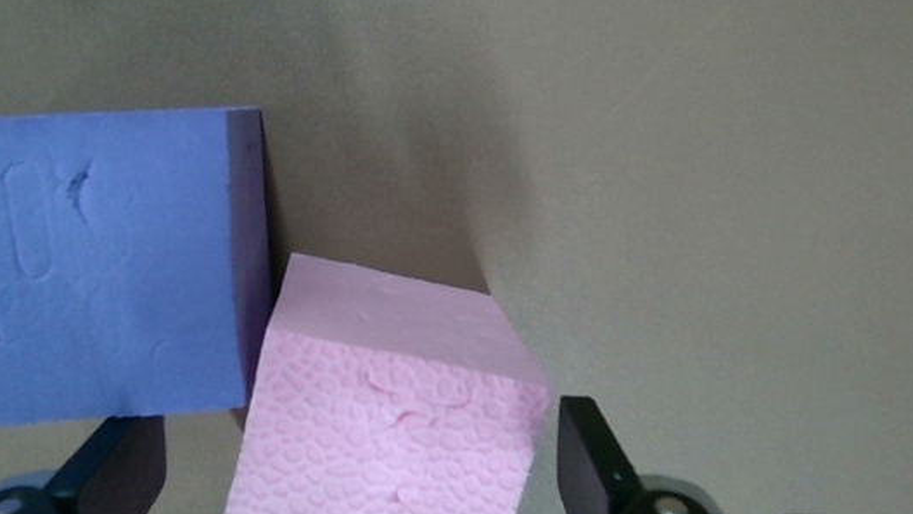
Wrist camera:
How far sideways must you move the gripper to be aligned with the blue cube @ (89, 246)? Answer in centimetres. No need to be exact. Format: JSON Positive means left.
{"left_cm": 5}

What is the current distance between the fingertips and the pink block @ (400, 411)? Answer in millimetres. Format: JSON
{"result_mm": 35}

